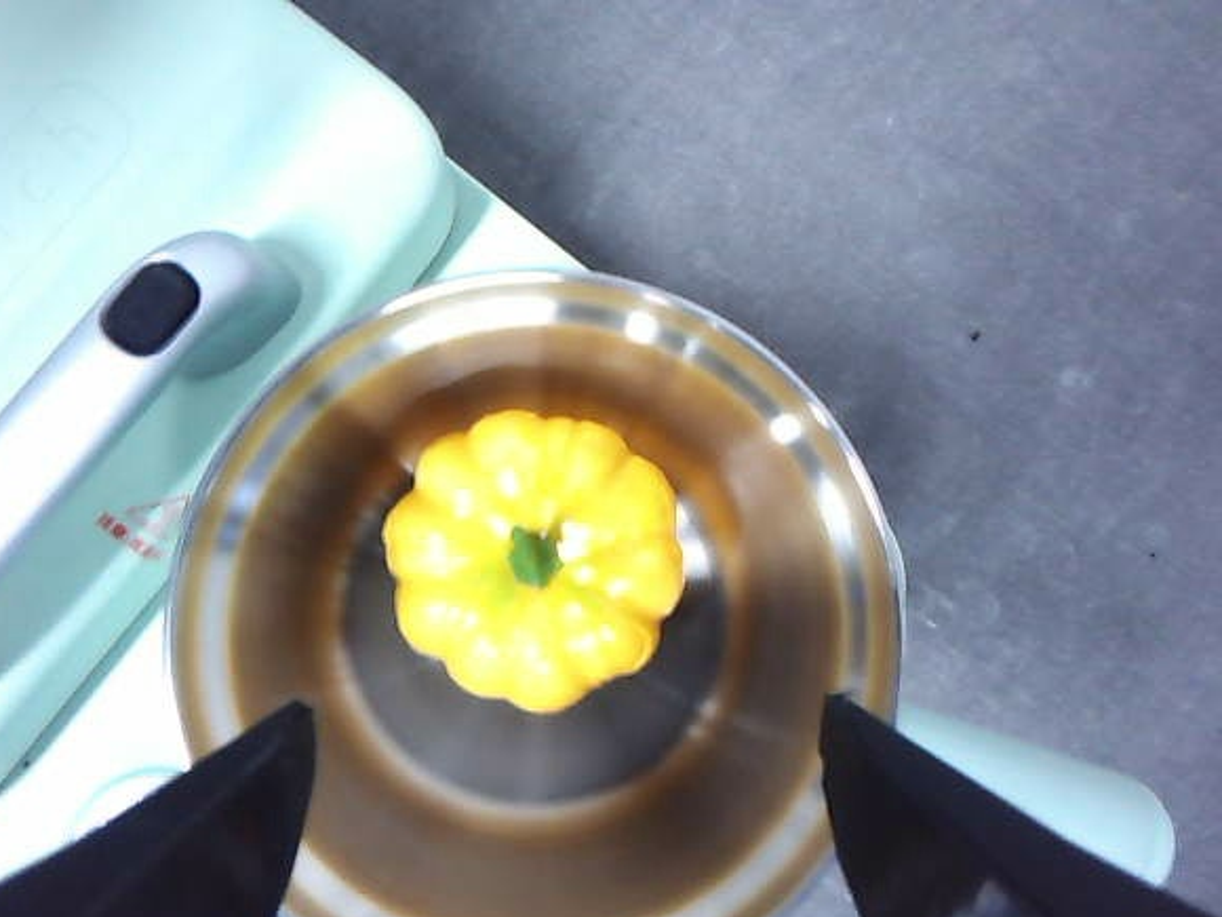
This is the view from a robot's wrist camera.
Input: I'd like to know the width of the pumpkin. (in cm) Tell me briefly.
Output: Something like 7.2 cm.
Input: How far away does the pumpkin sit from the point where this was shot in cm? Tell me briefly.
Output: 23.3 cm, roughly.
